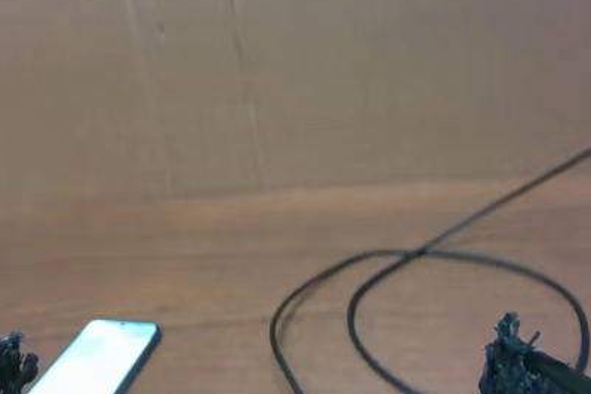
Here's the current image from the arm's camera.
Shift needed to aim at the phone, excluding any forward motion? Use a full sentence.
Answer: To line the gripper up with the phone, it should move 13.9 centimetres to the left and 22.5 centimetres down.
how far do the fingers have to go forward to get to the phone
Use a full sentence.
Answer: Along the gripper's pointing direction, the phone lies ahead of the fingertips by 21.5 centimetres.
